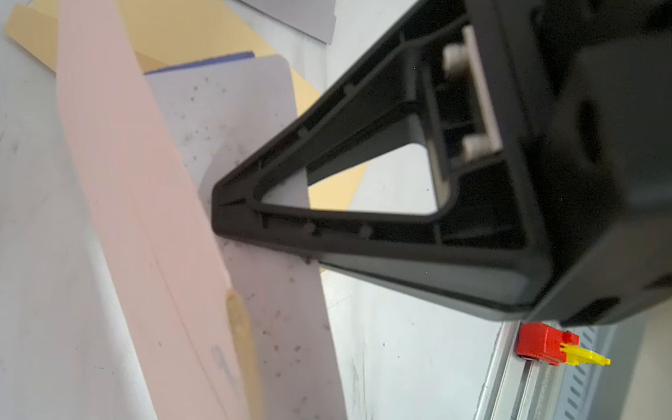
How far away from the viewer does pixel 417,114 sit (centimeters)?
Approximately 11.2 cm.
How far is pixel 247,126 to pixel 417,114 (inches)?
Approximately 1.9 in.
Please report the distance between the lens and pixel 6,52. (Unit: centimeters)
Approximately 18.7 cm.
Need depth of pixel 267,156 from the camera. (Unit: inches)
Approximately 4.3 in.
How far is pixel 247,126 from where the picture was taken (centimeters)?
Approximately 12.1 cm.
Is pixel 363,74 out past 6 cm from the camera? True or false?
True.
